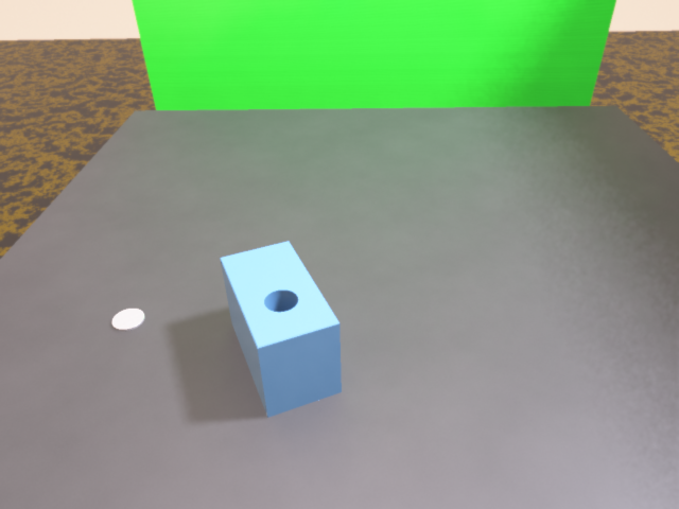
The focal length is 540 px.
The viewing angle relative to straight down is 54 deg.
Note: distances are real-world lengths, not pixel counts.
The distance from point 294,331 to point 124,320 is 14.4 cm.
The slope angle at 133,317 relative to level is 0 deg.
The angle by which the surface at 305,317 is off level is 0 deg.
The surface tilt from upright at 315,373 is 0 deg.
